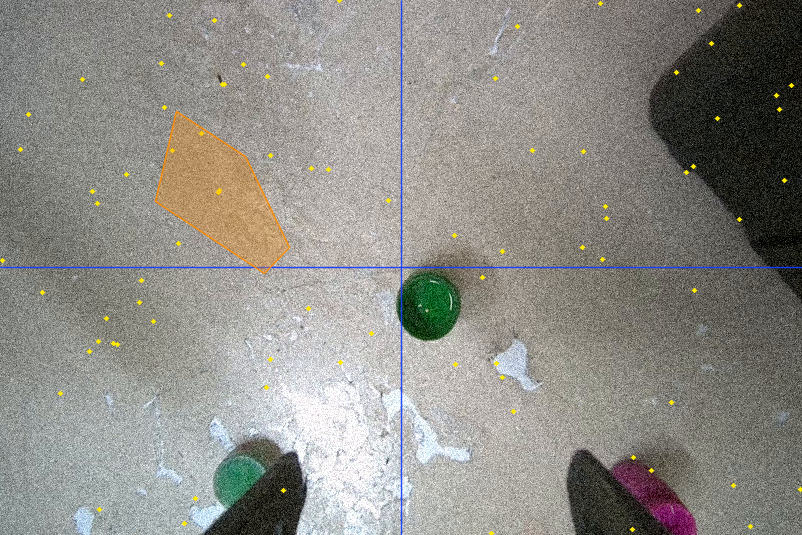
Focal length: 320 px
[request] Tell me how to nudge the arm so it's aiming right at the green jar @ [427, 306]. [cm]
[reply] 0.4 cm left and 0.9 cm up
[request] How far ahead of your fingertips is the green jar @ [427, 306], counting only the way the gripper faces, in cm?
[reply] approximately 7.5 cm
